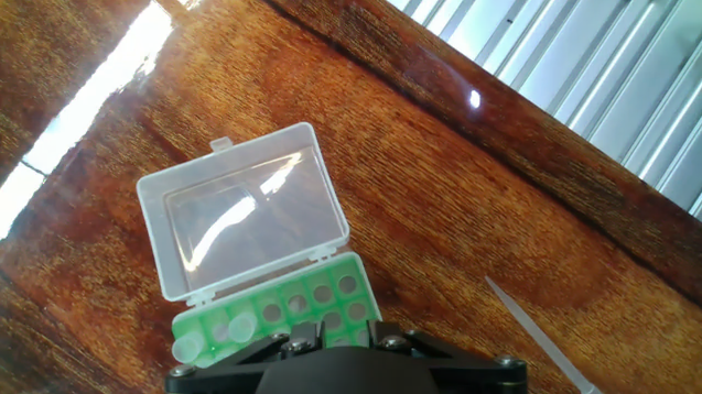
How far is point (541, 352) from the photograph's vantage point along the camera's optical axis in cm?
45.1

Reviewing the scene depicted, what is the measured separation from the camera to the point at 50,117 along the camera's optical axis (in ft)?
1.45

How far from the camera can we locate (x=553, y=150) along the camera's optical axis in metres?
0.46

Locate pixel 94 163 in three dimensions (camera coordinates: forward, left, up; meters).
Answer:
(0.443, 0.227, 0.030)

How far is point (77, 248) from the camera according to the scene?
442mm

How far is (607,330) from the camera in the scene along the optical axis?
1.487ft

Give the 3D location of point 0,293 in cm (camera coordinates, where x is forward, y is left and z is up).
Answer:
(44.0, 30.7, -8.5)

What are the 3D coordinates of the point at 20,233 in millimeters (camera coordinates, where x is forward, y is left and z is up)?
(441, 290, -32)

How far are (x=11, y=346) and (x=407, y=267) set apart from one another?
35.4cm

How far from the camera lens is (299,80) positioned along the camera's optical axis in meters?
0.45

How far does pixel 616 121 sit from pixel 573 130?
0.04m

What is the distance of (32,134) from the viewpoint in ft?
1.45

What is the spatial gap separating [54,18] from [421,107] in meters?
0.34

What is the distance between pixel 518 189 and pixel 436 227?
0.08 meters

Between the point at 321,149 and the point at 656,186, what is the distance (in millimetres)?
310

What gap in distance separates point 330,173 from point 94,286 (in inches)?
9.04

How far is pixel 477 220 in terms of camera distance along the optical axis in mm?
452

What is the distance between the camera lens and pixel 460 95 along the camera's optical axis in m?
0.45
